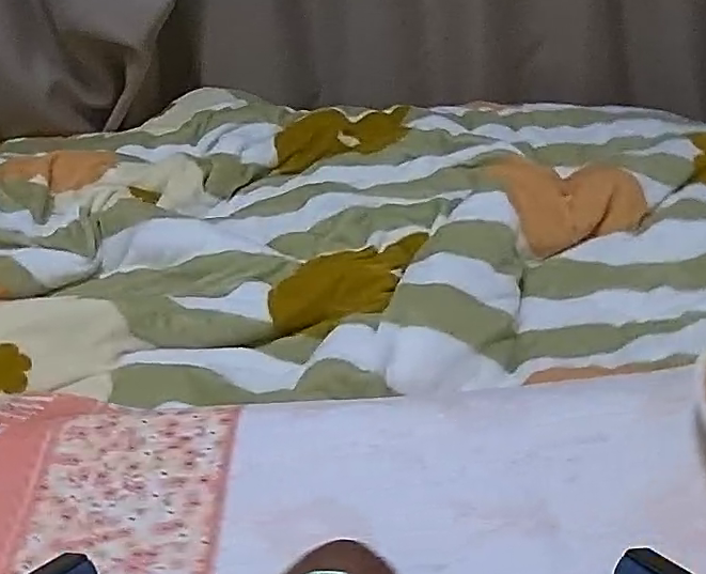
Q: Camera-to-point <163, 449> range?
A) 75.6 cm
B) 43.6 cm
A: B) 43.6 cm
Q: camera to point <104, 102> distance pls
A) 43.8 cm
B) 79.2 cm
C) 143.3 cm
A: C) 143.3 cm
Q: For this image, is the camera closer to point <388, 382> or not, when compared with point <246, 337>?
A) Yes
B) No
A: A) Yes
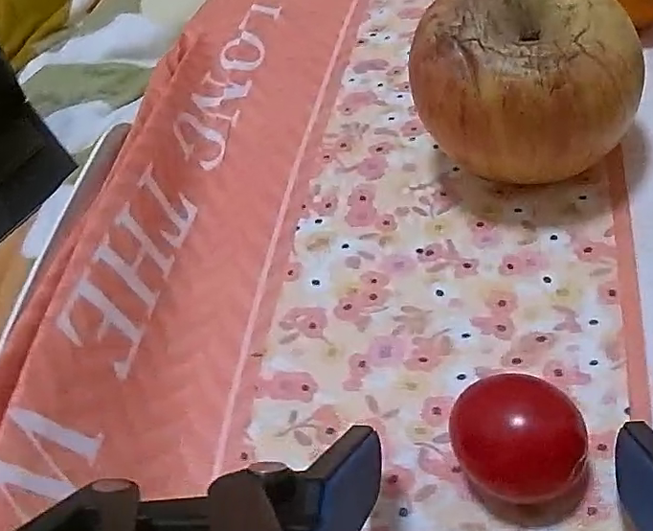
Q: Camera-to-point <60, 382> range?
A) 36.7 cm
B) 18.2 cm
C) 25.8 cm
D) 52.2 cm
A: B) 18.2 cm
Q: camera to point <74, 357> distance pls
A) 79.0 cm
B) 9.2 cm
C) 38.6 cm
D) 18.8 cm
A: D) 18.8 cm
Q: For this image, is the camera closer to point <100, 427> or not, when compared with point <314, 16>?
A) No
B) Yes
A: B) Yes
